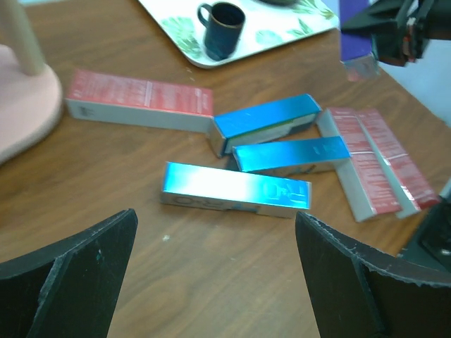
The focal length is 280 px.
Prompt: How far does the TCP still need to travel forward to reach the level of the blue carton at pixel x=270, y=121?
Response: 25.1 cm more.

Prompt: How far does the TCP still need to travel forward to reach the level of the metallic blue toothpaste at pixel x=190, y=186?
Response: 12.6 cm more.

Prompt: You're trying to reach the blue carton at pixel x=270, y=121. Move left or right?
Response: The blue carton at pixel x=270, y=121? right.

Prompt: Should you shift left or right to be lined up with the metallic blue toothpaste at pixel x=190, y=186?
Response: Going by the photo, left.

